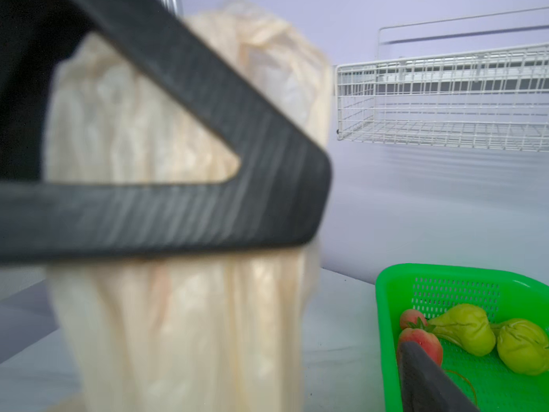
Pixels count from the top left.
what is distance of the spot at pixel (x=442, y=216) to the camera
In mm, please. Return JSON. Answer: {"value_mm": 434}
If you stretched a string from the spot at pixel (x=531, y=10) straight to the spot at pixel (x=482, y=74), how long would it be, in mm? Return JSON. Answer: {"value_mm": 73}
How far is the spot at pixel (x=424, y=287) from me, looking through this camera, in mm? Return JSON. Answer: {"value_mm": 418}
